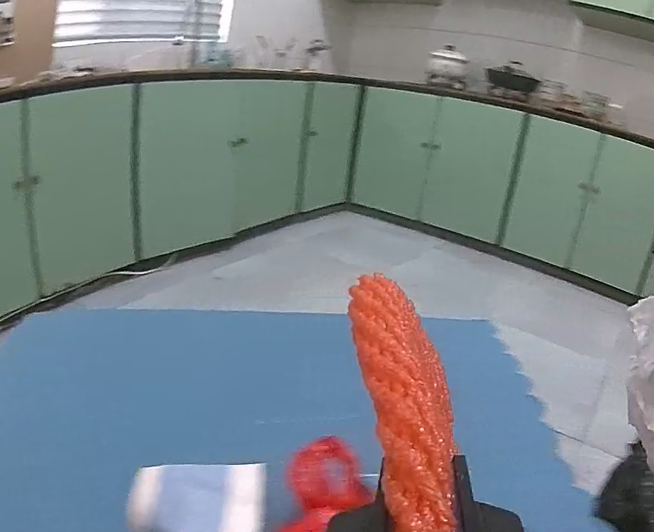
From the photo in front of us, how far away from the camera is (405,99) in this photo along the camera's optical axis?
238.7 cm

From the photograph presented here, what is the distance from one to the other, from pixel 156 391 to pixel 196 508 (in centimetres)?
17.1

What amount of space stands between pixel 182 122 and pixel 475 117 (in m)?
1.339

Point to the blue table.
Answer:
(111,394)

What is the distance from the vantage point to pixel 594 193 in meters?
1.880

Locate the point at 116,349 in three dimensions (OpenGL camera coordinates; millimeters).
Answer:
(-214, -74, -443)

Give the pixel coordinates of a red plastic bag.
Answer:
(317, 503)

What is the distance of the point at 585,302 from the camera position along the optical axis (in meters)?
1.864

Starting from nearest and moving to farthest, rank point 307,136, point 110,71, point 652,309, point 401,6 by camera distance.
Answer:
1. point 652,309
2. point 110,71
3. point 307,136
4. point 401,6

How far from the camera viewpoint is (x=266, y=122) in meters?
2.085

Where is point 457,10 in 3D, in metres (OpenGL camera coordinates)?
(0.697, 1.592, -2.555)

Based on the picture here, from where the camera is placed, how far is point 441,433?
0.105 metres

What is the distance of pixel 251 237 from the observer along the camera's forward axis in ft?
7.449

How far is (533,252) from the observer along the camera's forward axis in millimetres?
2136

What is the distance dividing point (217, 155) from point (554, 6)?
6.422 ft

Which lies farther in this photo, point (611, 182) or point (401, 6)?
point (401, 6)

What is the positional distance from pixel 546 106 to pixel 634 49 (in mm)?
683

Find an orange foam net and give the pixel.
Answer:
(411, 433)

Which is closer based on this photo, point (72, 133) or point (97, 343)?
point (97, 343)

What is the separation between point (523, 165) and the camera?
2073mm
